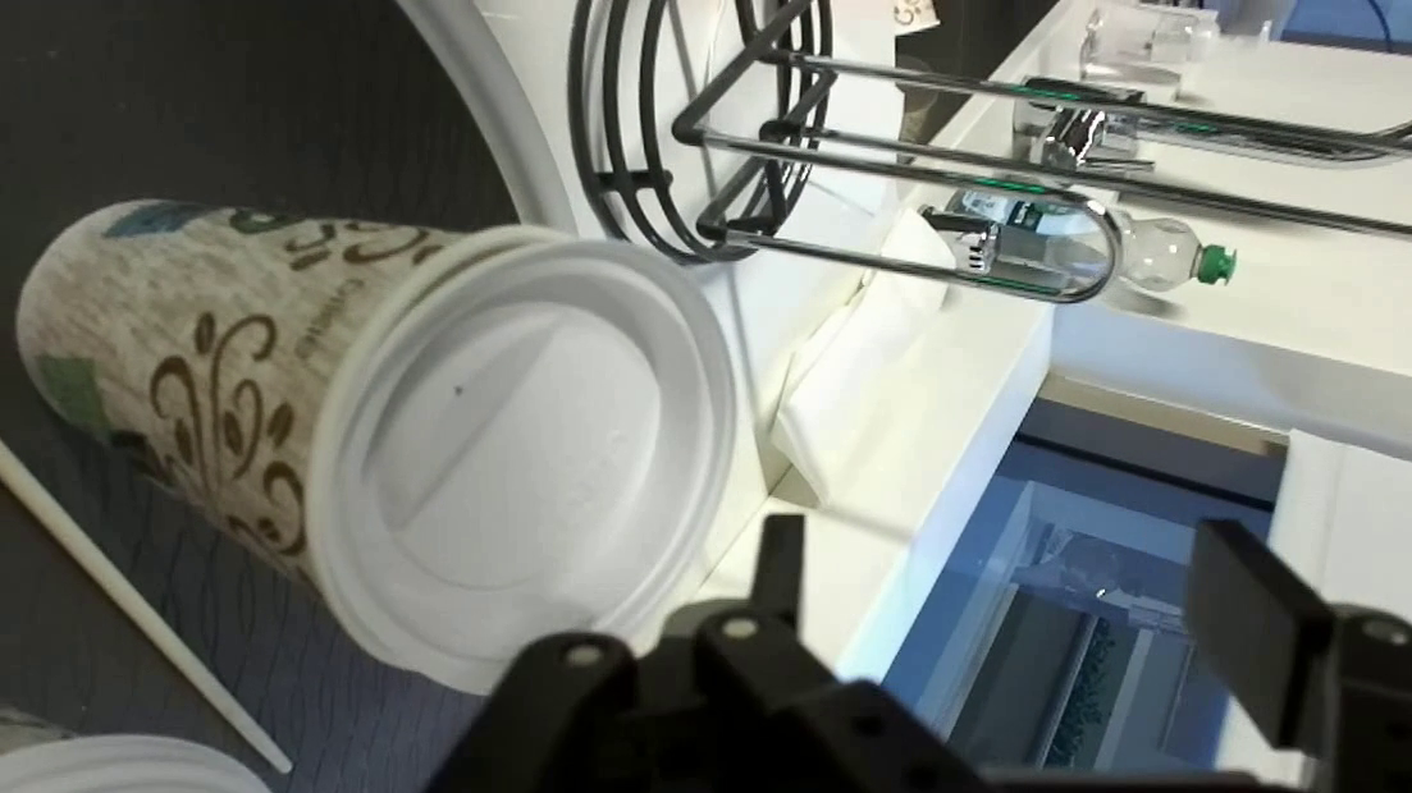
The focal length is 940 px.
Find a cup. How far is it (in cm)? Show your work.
Position in the image: (384, 385)
Opposite edges: (362, 646), (392, 225)
Apparent size = √((392 − 362)² + (646 − 225)²) = 422 px
True size ≈ 7.8 cm
Distance = focal length × true size / apparent size = 940 × 7.8 / 422 = 17.4 cm
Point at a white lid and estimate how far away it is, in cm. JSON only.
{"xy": [515, 503], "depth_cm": 20.1}
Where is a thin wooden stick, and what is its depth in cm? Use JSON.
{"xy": [26, 487], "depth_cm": 21.5}
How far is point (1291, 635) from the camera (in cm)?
13.0
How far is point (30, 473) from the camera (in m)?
0.215
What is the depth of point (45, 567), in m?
0.224
